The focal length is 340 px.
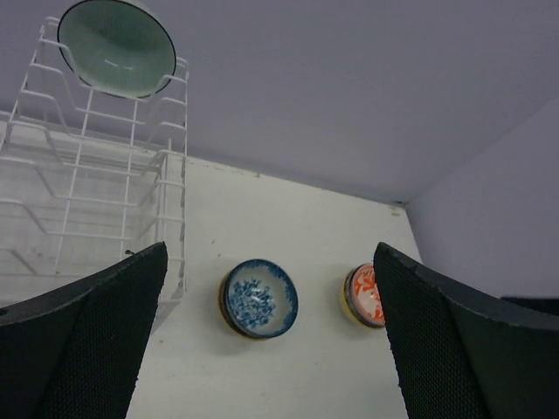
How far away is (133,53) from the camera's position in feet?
1.219

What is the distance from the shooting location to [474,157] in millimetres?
823

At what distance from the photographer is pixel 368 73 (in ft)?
1.902

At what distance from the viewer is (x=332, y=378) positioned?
1.892ft

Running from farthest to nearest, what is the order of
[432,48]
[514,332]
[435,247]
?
[435,247]
[432,48]
[514,332]

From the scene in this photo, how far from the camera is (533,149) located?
0.712m

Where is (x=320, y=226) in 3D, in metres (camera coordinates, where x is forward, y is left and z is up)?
(0.749, -0.077, -0.031)

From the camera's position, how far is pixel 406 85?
0.613 metres

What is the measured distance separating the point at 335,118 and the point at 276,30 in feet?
0.702

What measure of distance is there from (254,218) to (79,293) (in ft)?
1.935

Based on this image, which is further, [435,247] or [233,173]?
[435,247]

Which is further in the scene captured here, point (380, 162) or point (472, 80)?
point (380, 162)

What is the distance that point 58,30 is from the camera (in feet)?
1.057

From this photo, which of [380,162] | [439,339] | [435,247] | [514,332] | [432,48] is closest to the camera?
[514,332]

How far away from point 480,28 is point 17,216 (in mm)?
755

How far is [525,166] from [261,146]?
56.3 cm

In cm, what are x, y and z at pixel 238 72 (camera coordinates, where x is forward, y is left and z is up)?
(54.5, 7.4, 22.4)

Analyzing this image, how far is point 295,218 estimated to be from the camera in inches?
28.61

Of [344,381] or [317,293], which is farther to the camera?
[317,293]

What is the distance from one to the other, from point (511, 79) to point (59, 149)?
2.639 ft

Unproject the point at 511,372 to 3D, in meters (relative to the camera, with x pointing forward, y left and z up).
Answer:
(0.062, -0.041, -0.029)

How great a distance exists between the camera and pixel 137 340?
112 millimetres

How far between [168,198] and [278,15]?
34.8 centimetres
